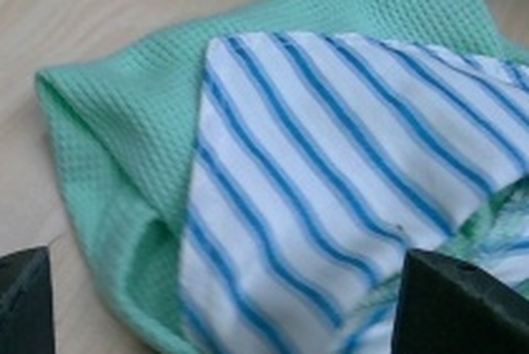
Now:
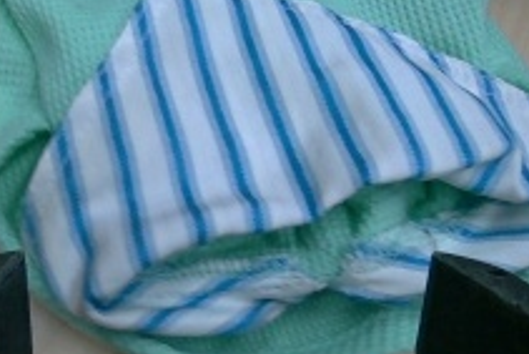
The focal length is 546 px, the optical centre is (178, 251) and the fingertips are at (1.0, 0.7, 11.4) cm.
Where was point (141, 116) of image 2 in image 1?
[255, 182]
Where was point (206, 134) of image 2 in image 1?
[316, 183]
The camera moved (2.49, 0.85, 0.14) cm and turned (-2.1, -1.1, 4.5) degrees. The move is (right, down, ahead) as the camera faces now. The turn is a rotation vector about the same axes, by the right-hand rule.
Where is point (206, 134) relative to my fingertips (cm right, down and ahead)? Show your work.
Match in image 1: (316, 183)
Lens distortion: small
Corrected for the turn = (316, 183) rotated by (2.1, 1.1, -4.5) degrees = (321, 151)
Shift in x = 321 − 206 = 115 px
Pixels from centre = 321 − 178 = 143 px
Depth = (focal length × move right − pixels from centre × move ahead) / shift = (546 × 2.49 − 143 × 0.14) / 115 = (1359.54 − 20.02) / 115 = 1339.52 / 115 = 11.6 cm
Right of the camera = (x − centre x) × depth / focal length = (206 − 178) × 11.6 / 546 = 0.6 cm
Down from the camera = (y − centre y) × depth / focal length = (134 − 251) × 11.6 / 546 = -2.5 cm
From the fingertips = (right, down, depth) − fingertips = (0.6, -2.5, 11.6) − (1.0, 0.7, 11.4) = (-0.4, -3.2, 0.2) cm
Is that point where the fingertips would close? no
